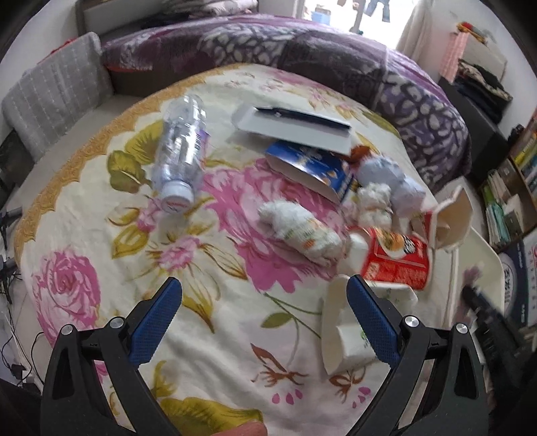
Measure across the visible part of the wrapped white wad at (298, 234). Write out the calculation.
Actual size ≈ 3.5 cm
Endpoints: (290, 247), (312, 214)
Size in the image = √((312 − 290)² + (247 − 214)²) = 40 px
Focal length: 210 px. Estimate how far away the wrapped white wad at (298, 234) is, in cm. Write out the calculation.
Distance = focal length × actual size ÷ size in the image = 210 × 3.5 ÷ 40 = 18.4 cm
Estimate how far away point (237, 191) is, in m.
0.221
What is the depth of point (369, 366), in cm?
13.9
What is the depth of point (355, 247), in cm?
15.3
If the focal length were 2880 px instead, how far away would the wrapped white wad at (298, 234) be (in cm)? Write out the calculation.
Distance = focal length × actual size ÷ size in the image = 2880 × 3.5 ÷ 40 = 252.0 cm
